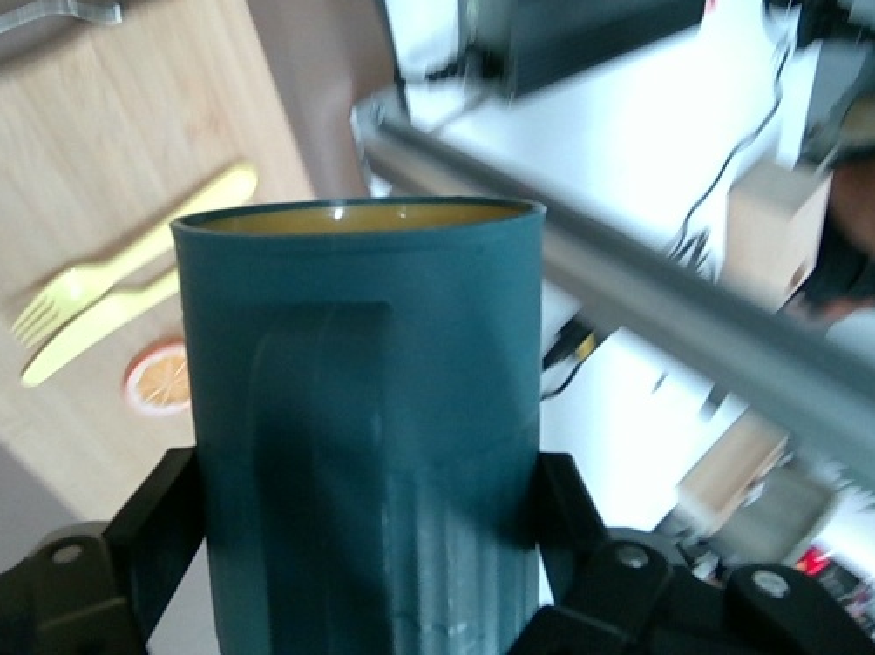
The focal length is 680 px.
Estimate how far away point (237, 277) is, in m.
0.11
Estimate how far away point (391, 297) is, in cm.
10.9
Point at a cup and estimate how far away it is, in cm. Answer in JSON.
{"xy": [363, 378], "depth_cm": 10.8}
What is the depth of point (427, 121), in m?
0.53
